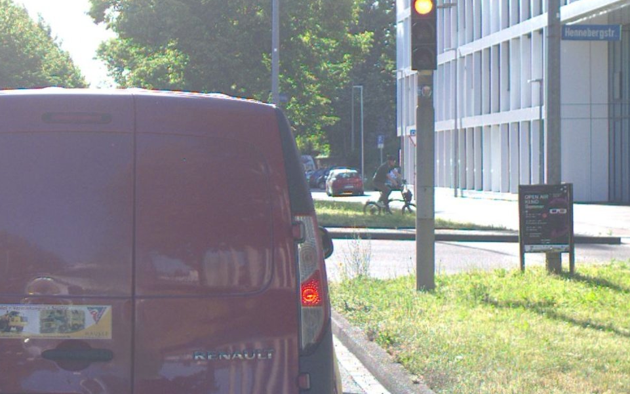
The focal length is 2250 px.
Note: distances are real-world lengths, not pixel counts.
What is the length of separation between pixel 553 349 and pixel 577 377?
201cm

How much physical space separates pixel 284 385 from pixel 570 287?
17.4 m

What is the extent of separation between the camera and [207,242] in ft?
24.5

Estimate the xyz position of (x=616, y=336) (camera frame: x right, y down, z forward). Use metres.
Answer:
(2.42, 1.12, 18.24)

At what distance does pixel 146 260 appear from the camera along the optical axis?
293 inches

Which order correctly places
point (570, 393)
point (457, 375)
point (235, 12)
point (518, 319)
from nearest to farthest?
point (570, 393) → point (457, 375) → point (518, 319) → point (235, 12)

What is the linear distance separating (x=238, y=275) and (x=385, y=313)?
1318cm

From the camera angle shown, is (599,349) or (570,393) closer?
(570,393)

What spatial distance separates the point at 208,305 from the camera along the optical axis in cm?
748

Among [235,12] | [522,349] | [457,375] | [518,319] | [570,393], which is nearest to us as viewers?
[570,393]

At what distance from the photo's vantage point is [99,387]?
24.5 feet

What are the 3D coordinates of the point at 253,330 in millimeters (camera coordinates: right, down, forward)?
(-205, 440, 7487)

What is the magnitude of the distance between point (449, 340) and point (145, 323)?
9.90 meters

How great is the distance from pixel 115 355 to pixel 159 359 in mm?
148

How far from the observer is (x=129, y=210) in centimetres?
747

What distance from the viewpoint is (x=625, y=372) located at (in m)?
15.3

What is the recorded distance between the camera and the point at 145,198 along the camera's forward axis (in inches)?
295

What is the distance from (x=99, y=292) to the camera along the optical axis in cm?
747

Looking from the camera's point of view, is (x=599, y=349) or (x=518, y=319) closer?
(x=599, y=349)

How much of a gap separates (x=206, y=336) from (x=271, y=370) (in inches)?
9.9

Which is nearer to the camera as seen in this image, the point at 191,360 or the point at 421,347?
the point at 191,360

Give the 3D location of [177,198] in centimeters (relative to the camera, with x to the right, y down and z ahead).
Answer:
(-46, 1, 751)

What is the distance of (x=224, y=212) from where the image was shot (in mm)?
7500
